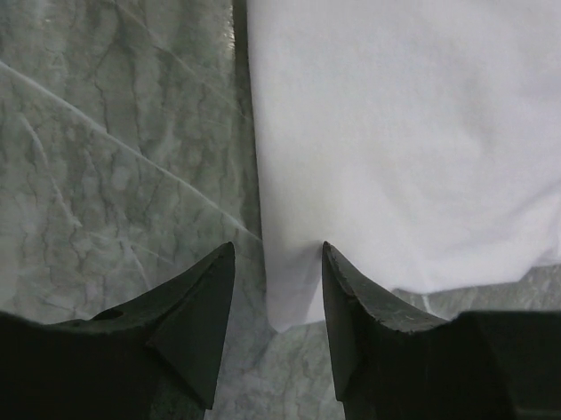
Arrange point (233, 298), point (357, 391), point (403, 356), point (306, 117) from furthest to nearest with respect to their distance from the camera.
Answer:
point (233, 298) → point (306, 117) → point (357, 391) → point (403, 356)

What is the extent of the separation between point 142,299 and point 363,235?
0.120 metres

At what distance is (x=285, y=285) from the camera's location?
179mm

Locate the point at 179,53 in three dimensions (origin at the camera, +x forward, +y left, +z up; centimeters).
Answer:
(13.7, 4.0, 6.1)

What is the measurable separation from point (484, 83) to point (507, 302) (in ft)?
0.540

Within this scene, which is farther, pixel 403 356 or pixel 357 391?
pixel 357 391

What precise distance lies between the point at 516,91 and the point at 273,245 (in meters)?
0.142

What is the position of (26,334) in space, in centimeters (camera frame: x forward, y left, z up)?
(3.9, 2.8, -1.4)

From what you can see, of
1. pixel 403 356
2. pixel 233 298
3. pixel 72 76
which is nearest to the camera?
pixel 403 356

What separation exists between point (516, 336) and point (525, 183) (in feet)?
0.635

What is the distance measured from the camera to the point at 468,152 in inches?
6.90

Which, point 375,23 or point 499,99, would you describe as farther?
point 499,99

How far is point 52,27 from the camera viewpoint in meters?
0.123

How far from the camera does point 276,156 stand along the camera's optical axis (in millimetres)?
156

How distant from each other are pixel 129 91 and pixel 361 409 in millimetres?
132

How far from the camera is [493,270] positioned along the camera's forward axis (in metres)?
0.208

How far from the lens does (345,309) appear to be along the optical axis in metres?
0.086

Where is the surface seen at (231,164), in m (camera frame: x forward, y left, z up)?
(0.156, 0.022, 0.020)

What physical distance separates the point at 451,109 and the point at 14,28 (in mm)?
180

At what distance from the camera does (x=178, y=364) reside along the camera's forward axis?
0.258 ft

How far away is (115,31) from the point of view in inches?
5.06

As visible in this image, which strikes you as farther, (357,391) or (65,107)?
(65,107)

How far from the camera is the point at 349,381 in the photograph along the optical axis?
8.0cm
